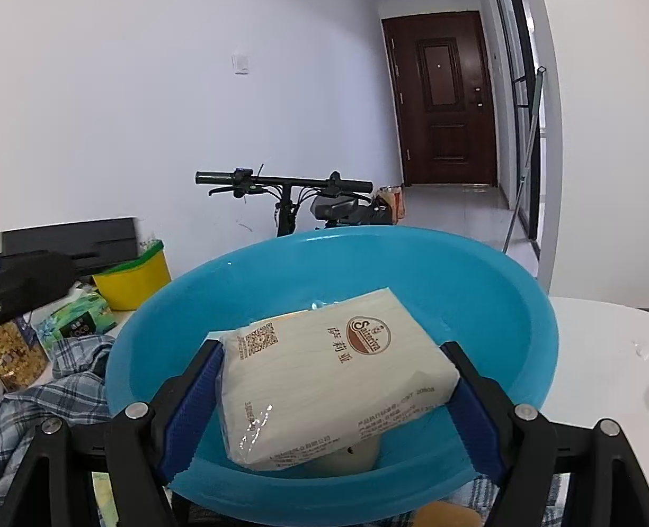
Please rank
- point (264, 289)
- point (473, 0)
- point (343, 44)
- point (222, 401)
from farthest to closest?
point (473, 0) > point (343, 44) > point (264, 289) > point (222, 401)

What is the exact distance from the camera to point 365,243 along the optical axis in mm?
379

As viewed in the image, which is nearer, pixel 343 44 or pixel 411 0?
pixel 343 44

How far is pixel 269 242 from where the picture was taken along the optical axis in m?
0.393

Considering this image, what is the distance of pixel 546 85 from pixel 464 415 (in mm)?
1573

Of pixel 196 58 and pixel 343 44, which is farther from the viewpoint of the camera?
pixel 343 44

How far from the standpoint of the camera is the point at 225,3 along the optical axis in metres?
0.984

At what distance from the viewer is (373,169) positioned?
2.806m

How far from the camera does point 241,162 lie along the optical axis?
4.076ft

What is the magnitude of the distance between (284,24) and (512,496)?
1891mm

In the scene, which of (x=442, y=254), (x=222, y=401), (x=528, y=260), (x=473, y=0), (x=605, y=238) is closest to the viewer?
(x=222, y=401)

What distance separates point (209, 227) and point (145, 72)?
592mm

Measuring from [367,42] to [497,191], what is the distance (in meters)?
2.276

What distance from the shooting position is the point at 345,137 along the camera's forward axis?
2211 mm

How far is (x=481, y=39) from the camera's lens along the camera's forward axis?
2.758 m

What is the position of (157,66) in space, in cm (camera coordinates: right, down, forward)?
(-53.2, -62.1, 79.1)

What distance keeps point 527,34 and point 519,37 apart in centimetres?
9.3

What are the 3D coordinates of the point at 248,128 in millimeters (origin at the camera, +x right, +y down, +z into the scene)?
(-318, -566, 1258)

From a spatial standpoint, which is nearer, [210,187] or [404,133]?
[210,187]

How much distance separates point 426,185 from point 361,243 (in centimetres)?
384.9

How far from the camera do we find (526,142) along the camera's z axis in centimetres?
214.2

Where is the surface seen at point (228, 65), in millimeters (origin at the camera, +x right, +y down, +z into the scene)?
(-385, -790, 1087)

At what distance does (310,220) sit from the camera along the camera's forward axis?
178.0cm
